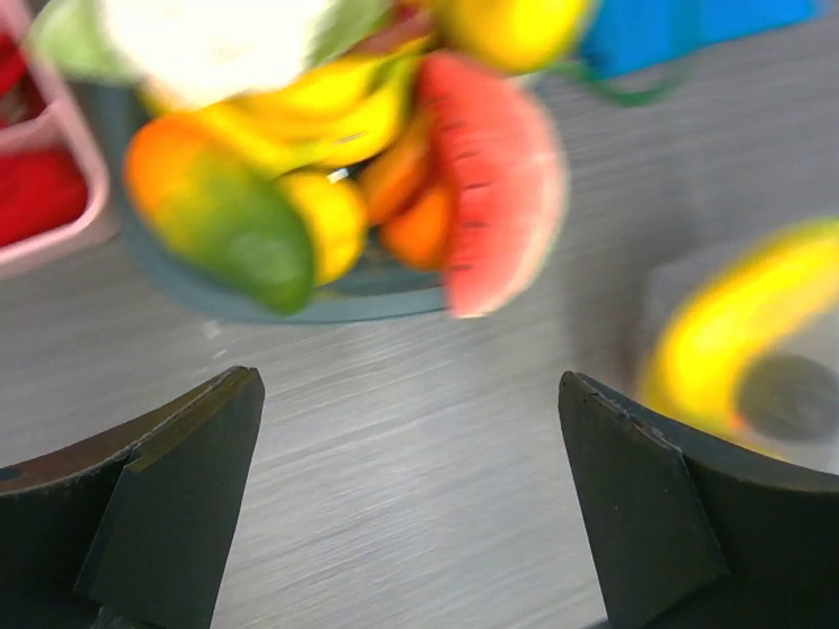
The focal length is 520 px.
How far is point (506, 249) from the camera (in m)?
0.292
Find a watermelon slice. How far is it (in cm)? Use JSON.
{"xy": [496, 150], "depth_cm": 28.7}
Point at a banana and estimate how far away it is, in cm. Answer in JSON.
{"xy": [784, 285], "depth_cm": 33.2}
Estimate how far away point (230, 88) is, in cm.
24.5
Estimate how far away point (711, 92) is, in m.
0.454
